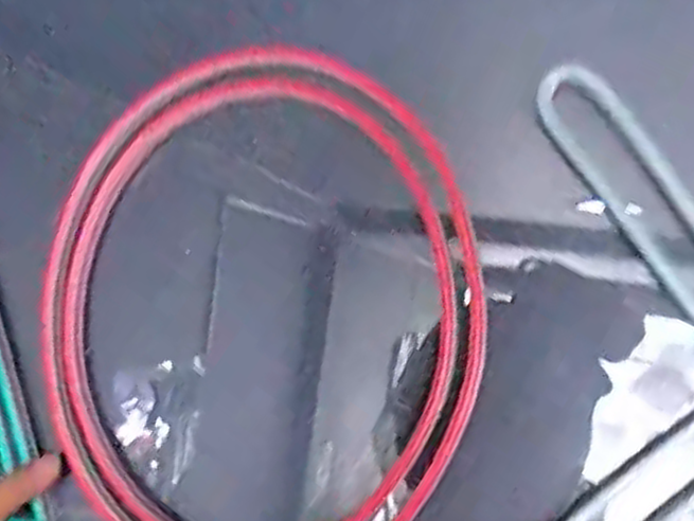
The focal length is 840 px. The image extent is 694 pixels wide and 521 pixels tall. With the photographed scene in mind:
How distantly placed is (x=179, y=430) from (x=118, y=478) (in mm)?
37

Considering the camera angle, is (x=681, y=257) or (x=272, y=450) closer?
(x=681, y=257)

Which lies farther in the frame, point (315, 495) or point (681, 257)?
point (315, 495)

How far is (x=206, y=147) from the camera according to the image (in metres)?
0.395

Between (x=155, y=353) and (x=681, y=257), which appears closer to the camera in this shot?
(x=681, y=257)

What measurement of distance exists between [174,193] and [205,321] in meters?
0.064

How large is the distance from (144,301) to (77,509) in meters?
0.107

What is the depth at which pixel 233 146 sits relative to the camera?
0.394 meters

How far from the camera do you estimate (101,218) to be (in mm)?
399

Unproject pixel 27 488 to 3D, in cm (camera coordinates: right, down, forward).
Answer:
(-15.2, 10.9, 37.9)

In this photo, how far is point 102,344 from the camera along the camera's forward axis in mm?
400

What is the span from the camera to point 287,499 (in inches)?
15.23

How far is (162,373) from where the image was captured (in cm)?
40.1

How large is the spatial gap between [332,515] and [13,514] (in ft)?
0.501

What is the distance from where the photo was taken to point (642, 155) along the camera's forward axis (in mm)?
348

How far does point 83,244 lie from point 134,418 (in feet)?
0.290

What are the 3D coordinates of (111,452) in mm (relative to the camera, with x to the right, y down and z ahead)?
(-114, 94, 393)

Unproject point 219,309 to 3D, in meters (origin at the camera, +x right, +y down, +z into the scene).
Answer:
(-0.063, 0.024, 0.405)

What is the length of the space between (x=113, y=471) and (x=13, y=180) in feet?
0.531

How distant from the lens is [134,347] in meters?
0.401

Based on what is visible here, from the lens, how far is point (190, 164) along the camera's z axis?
39.7 centimetres
